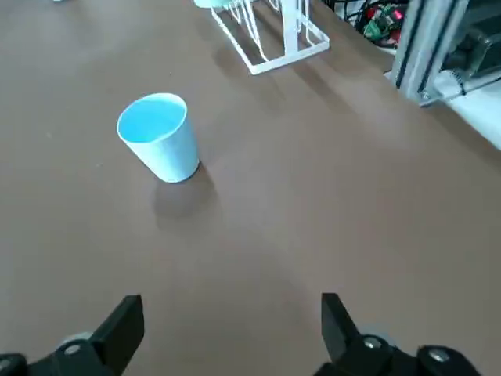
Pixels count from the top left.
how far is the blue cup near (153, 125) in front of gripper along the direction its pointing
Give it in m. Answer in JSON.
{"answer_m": 0.216}

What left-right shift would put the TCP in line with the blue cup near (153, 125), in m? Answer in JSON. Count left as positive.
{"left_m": 0.108}

